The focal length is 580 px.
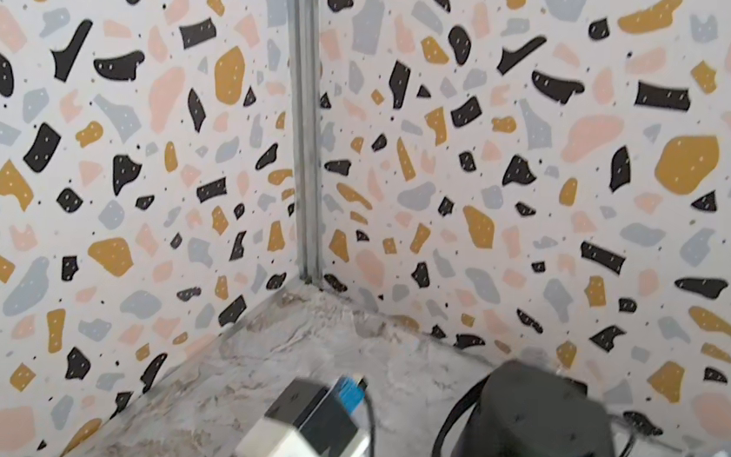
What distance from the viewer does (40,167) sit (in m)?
0.572

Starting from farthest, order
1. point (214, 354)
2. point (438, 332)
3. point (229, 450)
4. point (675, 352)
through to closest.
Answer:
point (438, 332) > point (214, 354) > point (675, 352) > point (229, 450)

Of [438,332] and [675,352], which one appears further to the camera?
[438,332]

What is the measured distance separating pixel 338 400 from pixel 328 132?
0.658m

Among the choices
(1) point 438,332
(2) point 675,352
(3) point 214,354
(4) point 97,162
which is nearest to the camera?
(4) point 97,162

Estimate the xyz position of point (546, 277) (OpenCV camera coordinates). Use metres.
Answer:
(0.237, 0.065, 0.781)

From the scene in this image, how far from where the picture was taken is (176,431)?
27.03 inches

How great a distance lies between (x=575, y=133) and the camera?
2.300ft

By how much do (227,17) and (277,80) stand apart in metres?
0.120

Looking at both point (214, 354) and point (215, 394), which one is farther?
point (214, 354)

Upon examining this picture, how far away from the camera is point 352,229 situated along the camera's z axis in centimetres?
93.3

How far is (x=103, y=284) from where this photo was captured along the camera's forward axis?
668 mm

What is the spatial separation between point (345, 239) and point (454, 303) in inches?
7.90

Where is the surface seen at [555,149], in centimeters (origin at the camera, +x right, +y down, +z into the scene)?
(22.6, -8.5, 71.9)

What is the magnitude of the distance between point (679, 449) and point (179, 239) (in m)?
0.698

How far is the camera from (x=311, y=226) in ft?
3.117

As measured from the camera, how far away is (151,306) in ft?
2.416

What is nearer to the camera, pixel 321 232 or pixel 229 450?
pixel 229 450

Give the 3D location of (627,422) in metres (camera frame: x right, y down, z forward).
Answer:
(0.351, 0.248, 0.785)

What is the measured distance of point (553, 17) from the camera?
67.4cm

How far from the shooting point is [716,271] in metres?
0.665

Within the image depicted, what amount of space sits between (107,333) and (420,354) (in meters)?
0.412

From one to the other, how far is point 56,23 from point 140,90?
109 mm
